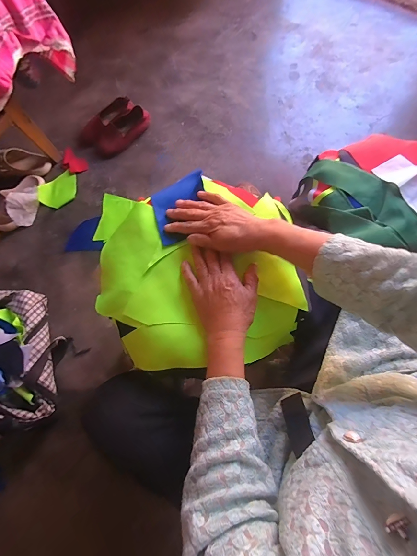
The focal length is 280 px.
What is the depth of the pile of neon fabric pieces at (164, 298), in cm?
46.8
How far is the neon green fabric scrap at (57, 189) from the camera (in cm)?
100.9
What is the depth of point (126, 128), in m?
1.00
